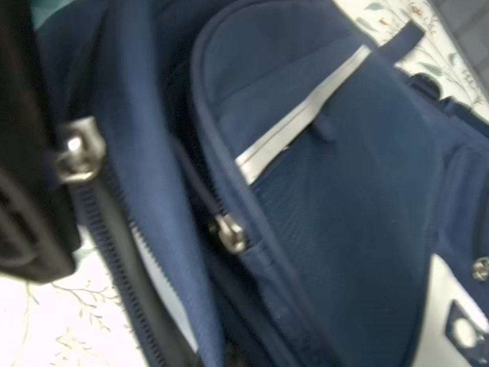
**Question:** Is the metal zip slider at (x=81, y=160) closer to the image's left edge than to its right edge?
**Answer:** yes

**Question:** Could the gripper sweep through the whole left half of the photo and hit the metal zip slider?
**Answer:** yes

